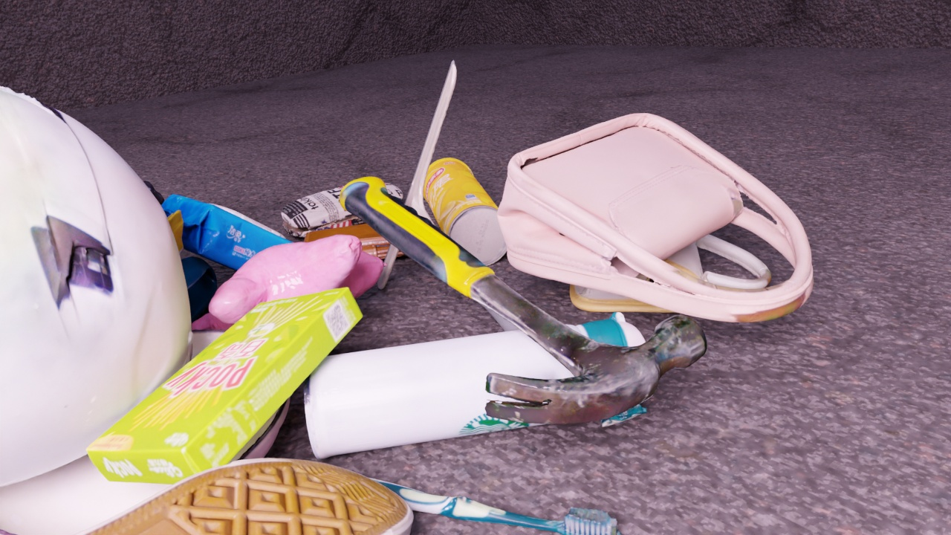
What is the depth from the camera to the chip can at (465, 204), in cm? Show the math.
Opposite edges: (430, 163), (500, 259)
Physical span across the view ≈ 14.0 cm
Apparent span = sqrt((500 - 430)^2 + (259 - 163)^2) = 119 px
Focal length ≈ 680 px
Depth = focal length * physical span / apparent span = 680 * 14.0 / 119 = 80.0 cm
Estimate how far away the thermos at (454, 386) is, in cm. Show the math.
Opposite edges: (304, 392), (643, 342)
Physical span across the view ≈ 22.7 cm
Apparent span = sqrt((643 - 304)^2 + (392 - 342)^2) = 343 px
Depth = focal length * physical span / apparent span = 680 * 22.7 / 343 = 45.0 cm
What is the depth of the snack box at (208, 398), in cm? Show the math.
Opposite edges: (116, 481), (346, 288)
Physical span across the view ≈ 18.2 cm
Apparent span = sqrt((346 - 116)^2 + (481 - 288)^2) = 300 px
Depth = focal length * physical span / apparent span = 680 * 18.2 / 300 = 41.3 cm
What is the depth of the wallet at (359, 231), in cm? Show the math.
Opposite edges: (305, 234), (387, 252)
Physical span across the view ≈ 9.5 cm
Apparent span = sqrt((387 - 305)^2 + (252 - 234)^2) = 84 px
Depth = focal length * physical span / apparent span = 680 * 9.5 / 84 = 76.9 cm
